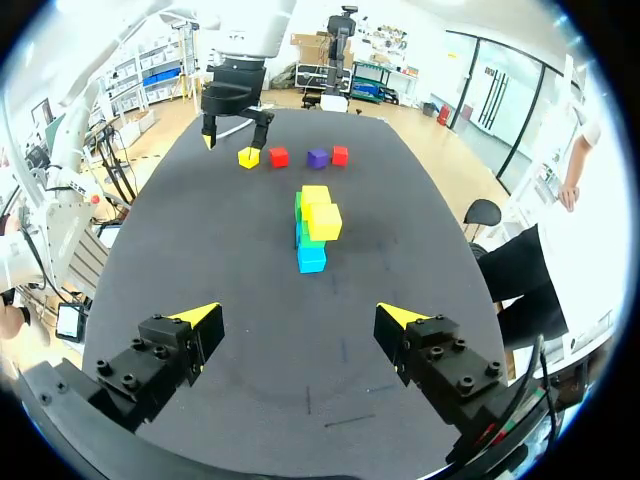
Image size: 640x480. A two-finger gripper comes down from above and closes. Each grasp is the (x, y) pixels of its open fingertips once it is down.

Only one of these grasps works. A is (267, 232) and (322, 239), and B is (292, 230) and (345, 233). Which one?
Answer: B

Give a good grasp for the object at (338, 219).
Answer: [[289, 223], [342, 220]]

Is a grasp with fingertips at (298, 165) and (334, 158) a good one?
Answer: No

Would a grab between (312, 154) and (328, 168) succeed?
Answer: Yes

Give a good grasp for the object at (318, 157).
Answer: [[299, 155], [336, 167]]

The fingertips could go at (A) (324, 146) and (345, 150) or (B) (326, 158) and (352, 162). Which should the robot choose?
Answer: B

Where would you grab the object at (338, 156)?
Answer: [[327, 157], [350, 160]]

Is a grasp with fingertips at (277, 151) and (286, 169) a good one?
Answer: Yes

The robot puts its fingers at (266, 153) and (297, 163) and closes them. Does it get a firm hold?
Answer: Yes

